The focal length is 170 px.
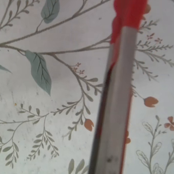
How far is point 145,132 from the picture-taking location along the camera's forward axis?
170 mm

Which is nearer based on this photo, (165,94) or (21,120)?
(21,120)

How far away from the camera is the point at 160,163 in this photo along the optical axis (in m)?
0.174

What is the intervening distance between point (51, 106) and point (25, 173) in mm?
62

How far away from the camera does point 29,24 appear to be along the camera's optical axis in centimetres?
14.1

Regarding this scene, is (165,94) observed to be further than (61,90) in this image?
Yes

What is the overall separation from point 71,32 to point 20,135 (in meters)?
0.096

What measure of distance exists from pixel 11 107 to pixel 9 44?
0.171 ft

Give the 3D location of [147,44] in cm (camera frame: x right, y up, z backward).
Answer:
(4.8, 3.4, -16.6)

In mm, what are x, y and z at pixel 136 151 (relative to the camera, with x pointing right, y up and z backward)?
(41, -54, -168)

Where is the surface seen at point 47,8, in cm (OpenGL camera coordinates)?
(-3.5, 6.2, -14.4)

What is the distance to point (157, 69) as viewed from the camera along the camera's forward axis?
6.68 inches

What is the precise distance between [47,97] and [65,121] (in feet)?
0.083

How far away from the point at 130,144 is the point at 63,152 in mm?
60

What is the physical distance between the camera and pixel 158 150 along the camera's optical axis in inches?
6.82

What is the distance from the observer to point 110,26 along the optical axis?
15.8cm

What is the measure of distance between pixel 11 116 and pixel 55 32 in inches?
3.09

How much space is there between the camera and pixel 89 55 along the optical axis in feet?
0.507

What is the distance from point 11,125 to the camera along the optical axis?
140mm

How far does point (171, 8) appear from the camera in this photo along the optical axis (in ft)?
0.558
